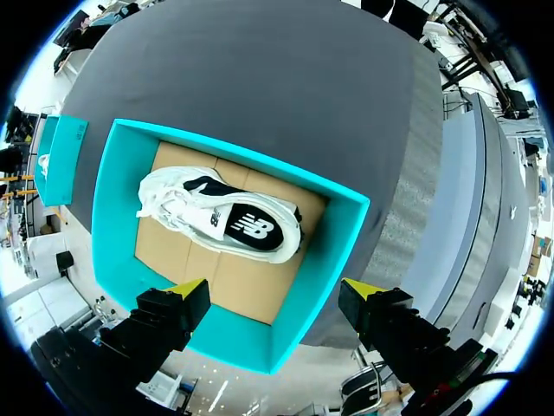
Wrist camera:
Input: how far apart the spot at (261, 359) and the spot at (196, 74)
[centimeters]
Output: The distance is about 57.7 centimeters.
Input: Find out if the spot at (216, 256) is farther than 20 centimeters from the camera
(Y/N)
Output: Y
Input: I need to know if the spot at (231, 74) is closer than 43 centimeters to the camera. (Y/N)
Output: Y
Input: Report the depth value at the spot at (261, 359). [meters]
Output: Roughly 0.235 meters.
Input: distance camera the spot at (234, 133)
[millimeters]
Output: Looks like 306 millimeters.
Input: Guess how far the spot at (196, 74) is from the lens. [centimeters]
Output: Close to 29.1 centimeters.
